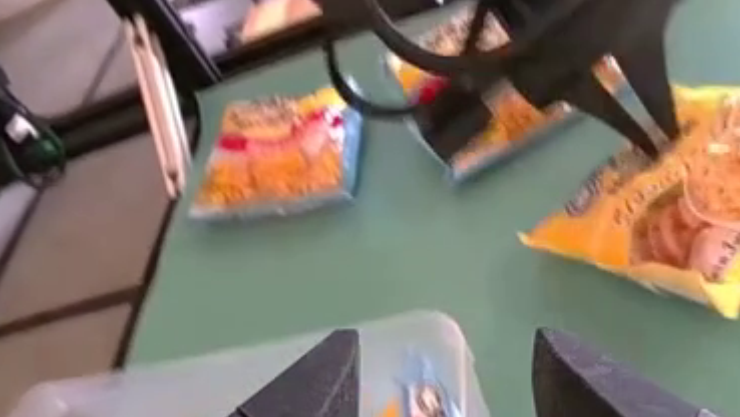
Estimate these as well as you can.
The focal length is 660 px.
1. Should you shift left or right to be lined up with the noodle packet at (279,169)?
Left, that's it.
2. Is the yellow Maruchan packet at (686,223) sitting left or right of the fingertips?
Right, no doubt.
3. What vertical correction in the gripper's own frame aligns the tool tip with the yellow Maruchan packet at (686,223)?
It's 1.4 inches down in the gripper's frame.
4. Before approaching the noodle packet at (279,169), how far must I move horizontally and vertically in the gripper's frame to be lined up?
Move the gripper 3.7 inches left and 1.9 inches down.
